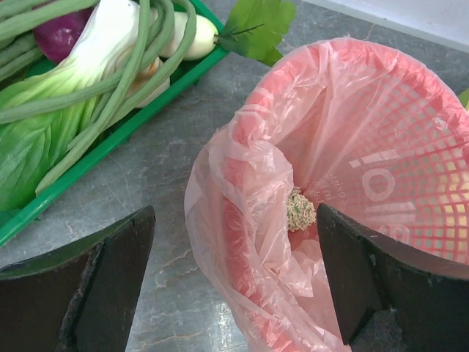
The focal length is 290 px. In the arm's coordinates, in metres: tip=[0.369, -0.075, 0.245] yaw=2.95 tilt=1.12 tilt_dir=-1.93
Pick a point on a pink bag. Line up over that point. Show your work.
Pink bag: pixel (350, 122)
Spot straight below the gripper: (228, 216)
Gap right in the picture ~ 0.145 m
Gap up in the picture ~ 0.100 m
Picture right, in the arm's axes = (cos(yaw), sin(yaw)) = (cos(2.95), sin(2.95)) = (-0.982, 0.190)
Picture up, in the arm's axes = (-sin(yaw), cos(yaw)) = (-0.190, -0.982)
Move = gap right * picture right + gap up * picture up = 0.145 * (-0.982, 0.190) + 0.100 * (-0.190, -0.982) = (-0.161, -0.071) m
Goal = tip + move = (0.369, -0.075) + (-0.161, -0.071) = (0.208, -0.146) m
Distance to move = sqrt((-0.161)**2 + (-0.071)**2) = 0.176 m
Lined up before the move (within 0.02 m)? 0.176 >= 0.02, so no
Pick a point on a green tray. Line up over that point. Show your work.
Green tray: pixel (189, 72)
Spot straight below the gripper: (228, 216)
Gap right in the picture ~ -0.003 m
Gap up in the picture ~ 0.179 m
Picture right, in the arm's axes = (cos(yaw), sin(yaw)) = (cos(2.95), sin(2.95)) = (-0.982, 0.190)
Picture up, in the arm's axes = (-sin(yaw), cos(yaw)) = (-0.190, -0.982)
Move = gap right * picture right + gap up * picture up = -0.003 * (-0.982, 0.190) + 0.179 * (-0.190, -0.982) = (-0.031, -0.176) m
Goal = tip + move = (0.369, -0.075) + (-0.031, -0.176) = (0.338, -0.251) m
Distance to move = sqrt((-0.031)**2 + (-0.176)**2) = 0.179 m
Lined up before the move (within 0.02 m)? 0.179 >= 0.02, so no
